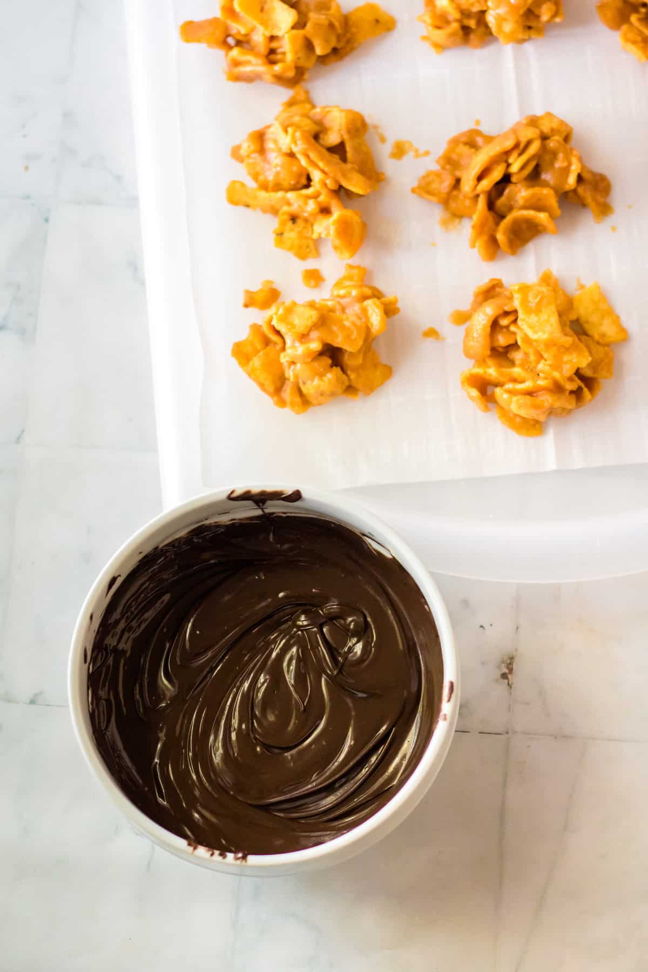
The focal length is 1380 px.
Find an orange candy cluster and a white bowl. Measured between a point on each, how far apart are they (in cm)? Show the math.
Orange candy cluster: at (513, 182), depth ≈ 55.4 cm
White bowl: at (348, 839), depth ≈ 43.1 cm
Offset across the image ≈ 24.2 cm
Depth offset = 55.4 − 43.1 = 12.3 cm
Distance = √(offset across the image² + depth offset²) = √(24.2² + 12.3²) = 27.1 cm
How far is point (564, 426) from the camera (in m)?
0.55
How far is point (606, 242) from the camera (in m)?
0.56
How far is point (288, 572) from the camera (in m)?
0.48
